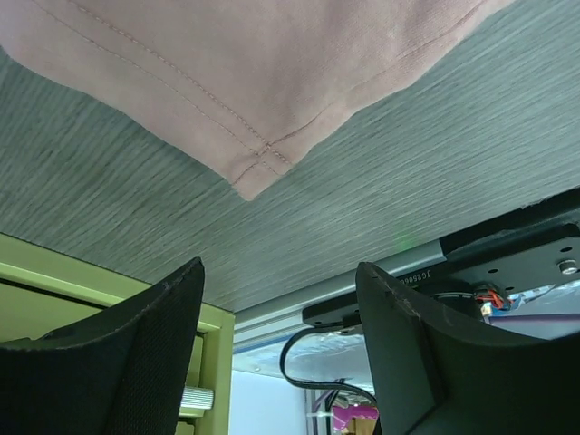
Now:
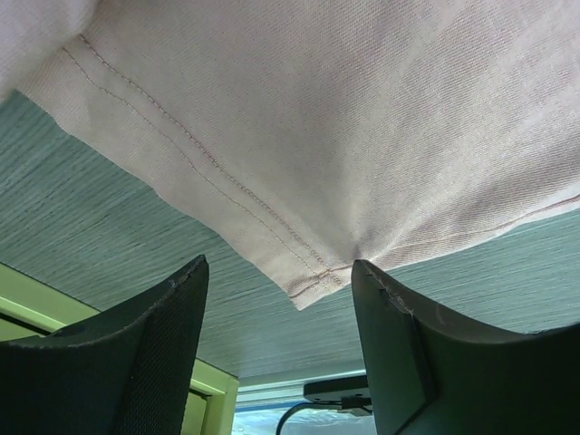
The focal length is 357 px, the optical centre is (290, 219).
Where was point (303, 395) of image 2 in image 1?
[302, 322]
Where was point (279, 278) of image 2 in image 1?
[215, 165]
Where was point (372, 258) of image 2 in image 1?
[315, 119]
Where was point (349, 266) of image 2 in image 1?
[292, 136]
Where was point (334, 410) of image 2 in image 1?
[338, 332]
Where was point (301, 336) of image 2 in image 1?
[277, 249]
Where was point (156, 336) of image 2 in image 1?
on the gripper
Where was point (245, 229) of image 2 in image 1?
[151, 102]
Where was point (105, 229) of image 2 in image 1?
[2, 137]
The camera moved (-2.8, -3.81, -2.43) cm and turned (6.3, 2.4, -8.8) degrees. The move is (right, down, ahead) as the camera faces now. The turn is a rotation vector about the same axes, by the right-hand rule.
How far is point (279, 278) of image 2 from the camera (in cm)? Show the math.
Same point in image 1: (215, 165)
Lens distortion: small
Corrected for the turn = (215, 165) rotated by (-6.3, -2.4, 8.8) degrees = (206, 192)
Shift in y = 192 - 278 = -86 px
Pixels from centre = 192 - 219 = -27 px
Depth = (focal length * move down - pixels from centre * move ahead) / shift = (357 * (-3.81) - (-27) * (-2.43)) / (-86) = (-1360.17 - 65.61) / (-86) = -1425.78 / (-86) = 16.6 cm
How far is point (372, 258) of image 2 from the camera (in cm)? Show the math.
Same point in image 1: (315, 119)
Lens distortion: small
Corrected for the turn = (315, 119) rotated by (-6.3, -2.4, 8.8) degrees = (311, 164)
Shift in y = 164 - 258 = -94 px
Pixels from centre = 164 - 219 = -55 px
Depth = (focal length * move down - pixels from centre * move ahead) / shift = (357 * (-3.81) - (-55) * (-2.43)) / (-94) = (-1360.17 - 133.65) / (-94) = -1493.82 / (-94) = 15.9 cm
